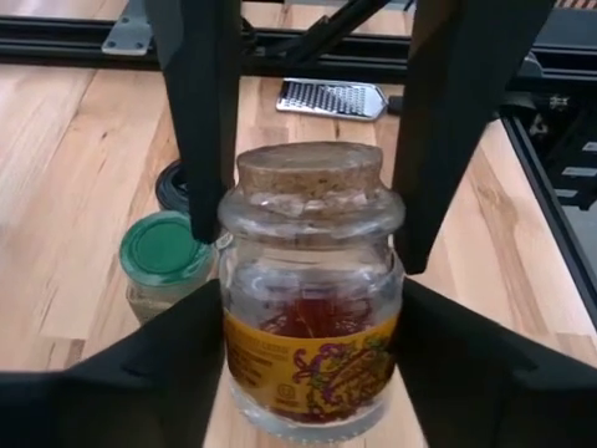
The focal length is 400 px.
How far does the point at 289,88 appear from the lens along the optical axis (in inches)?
17.79

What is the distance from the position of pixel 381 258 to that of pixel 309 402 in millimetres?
33

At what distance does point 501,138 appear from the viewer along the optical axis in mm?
432

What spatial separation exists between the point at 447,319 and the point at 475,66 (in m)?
0.047

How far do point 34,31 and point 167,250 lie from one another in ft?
1.487

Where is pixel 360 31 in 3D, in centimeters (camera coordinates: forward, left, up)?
(53.8, -8.0, 25.4)

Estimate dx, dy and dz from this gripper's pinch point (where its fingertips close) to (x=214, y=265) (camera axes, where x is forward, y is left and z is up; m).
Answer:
(0.092, 0.046, -0.001)

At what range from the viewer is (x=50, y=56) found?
0.446 meters

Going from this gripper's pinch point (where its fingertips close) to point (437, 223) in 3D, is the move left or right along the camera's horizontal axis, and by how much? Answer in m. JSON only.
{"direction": "right", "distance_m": 0.025}

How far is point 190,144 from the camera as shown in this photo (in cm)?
7.9

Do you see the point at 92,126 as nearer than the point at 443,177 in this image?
No

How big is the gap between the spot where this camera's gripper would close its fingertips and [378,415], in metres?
0.033

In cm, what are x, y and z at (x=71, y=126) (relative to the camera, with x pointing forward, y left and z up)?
(39.2, 23.0, 9.9)

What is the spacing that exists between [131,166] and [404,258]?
33.7 cm

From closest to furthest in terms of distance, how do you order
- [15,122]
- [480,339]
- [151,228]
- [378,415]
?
[480,339]
[378,415]
[151,228]
[15,122]

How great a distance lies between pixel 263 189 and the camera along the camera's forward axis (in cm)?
7.5

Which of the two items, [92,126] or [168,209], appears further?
[92,126]

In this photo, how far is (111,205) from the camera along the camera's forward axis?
1.102ft

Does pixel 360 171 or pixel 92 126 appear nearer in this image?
pixel 360 171

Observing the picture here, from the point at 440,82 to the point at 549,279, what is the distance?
31.3 centimetres

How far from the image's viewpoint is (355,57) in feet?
1.572

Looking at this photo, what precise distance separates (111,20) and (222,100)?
20.30 inches

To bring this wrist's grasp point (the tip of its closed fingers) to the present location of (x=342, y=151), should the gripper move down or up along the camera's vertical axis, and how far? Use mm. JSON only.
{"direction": "up", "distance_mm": 35}

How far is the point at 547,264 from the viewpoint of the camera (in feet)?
1.109

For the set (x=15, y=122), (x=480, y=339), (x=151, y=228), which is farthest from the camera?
(x=15, y=122)

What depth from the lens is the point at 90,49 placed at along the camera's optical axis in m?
0.448

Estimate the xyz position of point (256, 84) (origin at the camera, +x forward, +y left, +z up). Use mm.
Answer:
(457, 48, 159)
